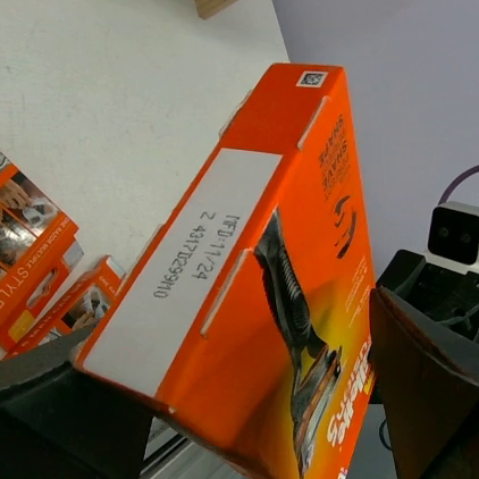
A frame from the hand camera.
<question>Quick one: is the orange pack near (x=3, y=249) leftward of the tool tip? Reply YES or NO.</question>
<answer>YES</answer>
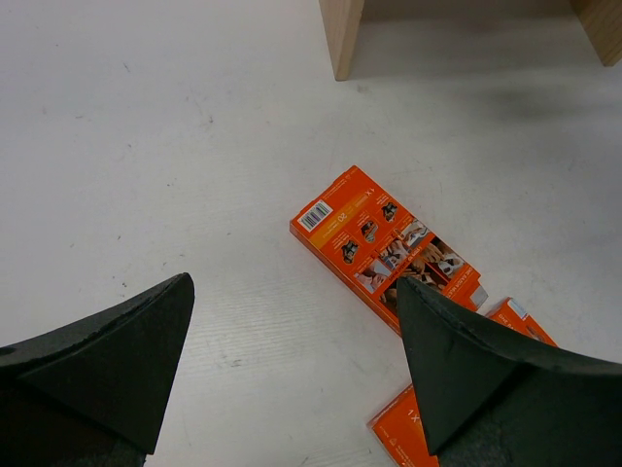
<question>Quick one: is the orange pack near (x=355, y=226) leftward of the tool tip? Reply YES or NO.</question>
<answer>NO</answer>
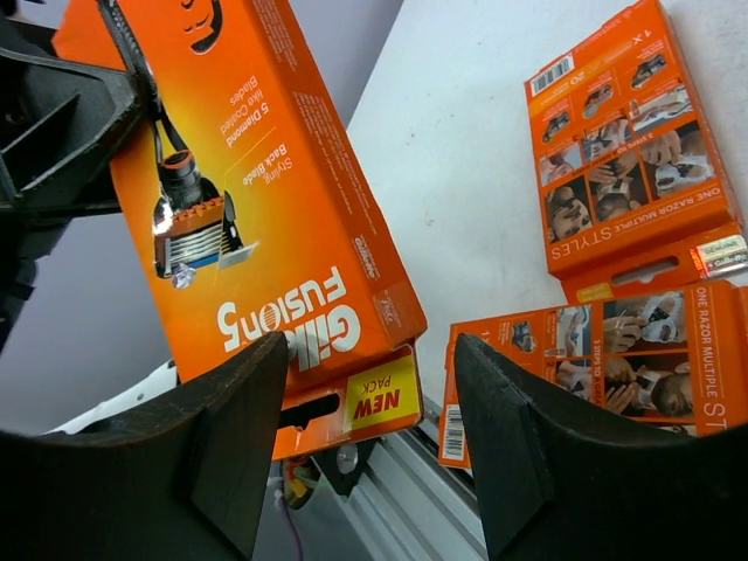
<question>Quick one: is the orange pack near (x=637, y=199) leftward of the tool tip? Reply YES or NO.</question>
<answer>NO</answer>
